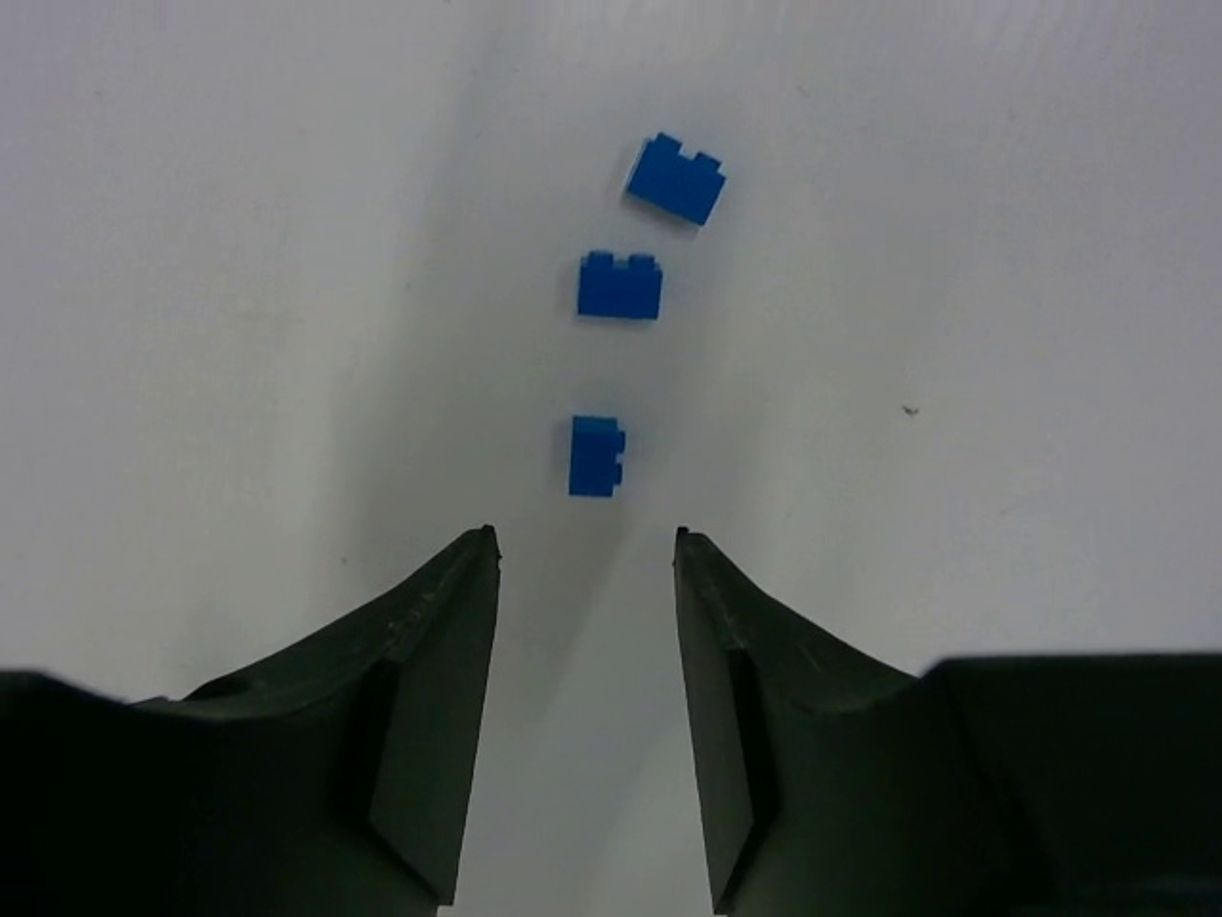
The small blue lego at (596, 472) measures 10 mm across.
